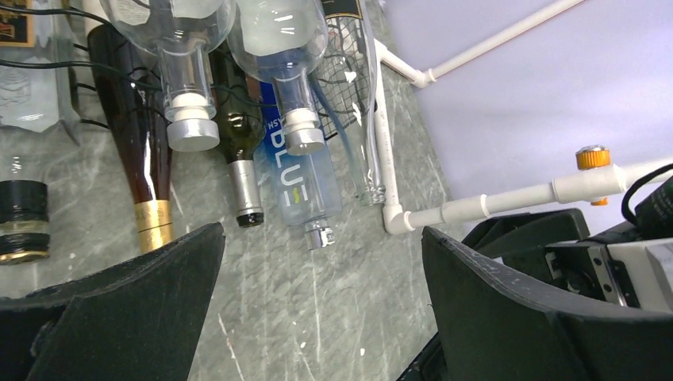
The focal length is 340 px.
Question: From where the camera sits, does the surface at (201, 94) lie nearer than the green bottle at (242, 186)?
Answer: yes

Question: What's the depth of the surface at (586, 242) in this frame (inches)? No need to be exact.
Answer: approx. 11 inches

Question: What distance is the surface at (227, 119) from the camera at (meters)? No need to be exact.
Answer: approx. 0.35 meters

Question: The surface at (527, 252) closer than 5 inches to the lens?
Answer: no

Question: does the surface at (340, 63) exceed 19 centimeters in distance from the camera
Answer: yes

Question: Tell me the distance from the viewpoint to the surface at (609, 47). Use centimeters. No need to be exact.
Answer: approx. 60 centimeters

